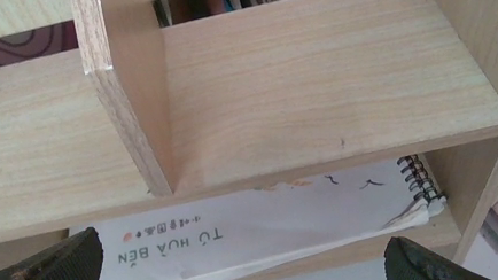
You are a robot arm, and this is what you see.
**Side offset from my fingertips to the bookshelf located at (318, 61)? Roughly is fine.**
right by 0.04 m

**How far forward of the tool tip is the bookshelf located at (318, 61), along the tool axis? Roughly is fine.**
approximately 0.16 m

